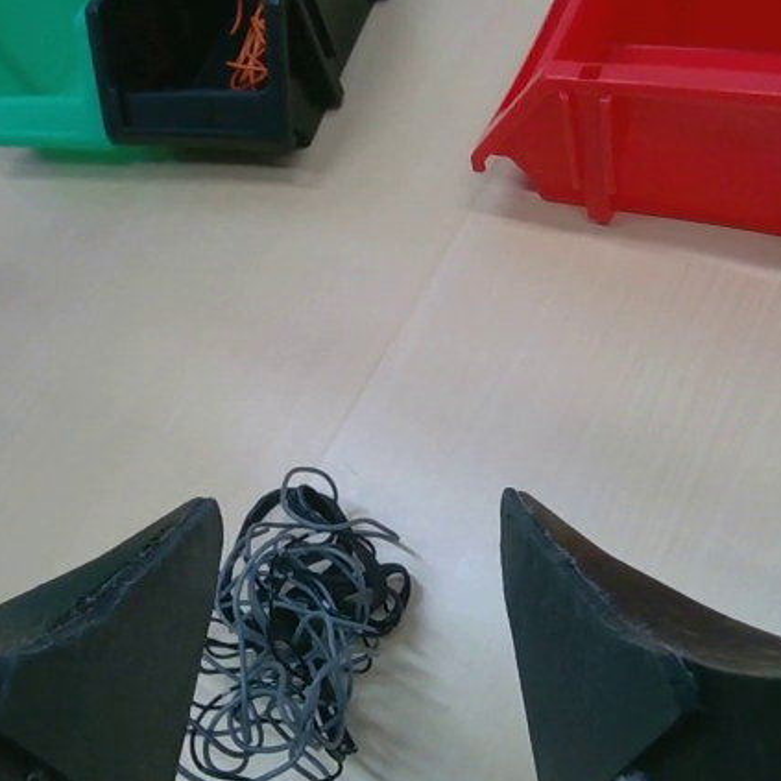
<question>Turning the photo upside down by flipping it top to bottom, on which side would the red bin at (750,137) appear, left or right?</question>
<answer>right</answer>
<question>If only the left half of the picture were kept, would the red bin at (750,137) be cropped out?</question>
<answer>yes</answer>
